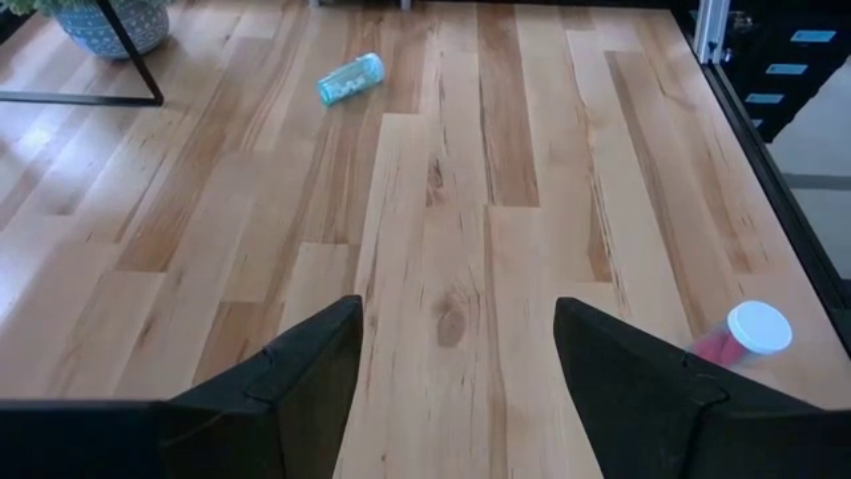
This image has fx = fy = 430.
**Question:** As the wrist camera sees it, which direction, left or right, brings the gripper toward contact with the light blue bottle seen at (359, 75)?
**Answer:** left

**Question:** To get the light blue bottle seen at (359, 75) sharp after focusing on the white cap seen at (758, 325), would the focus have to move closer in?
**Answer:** no

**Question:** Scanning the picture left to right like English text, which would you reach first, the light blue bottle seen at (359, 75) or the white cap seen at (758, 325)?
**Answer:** the light blue bottle

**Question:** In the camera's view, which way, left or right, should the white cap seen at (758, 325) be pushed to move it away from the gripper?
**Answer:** right

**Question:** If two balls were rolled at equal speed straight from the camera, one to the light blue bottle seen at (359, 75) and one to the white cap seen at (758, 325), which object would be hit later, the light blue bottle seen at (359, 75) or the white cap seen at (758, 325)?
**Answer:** the light blue bottle

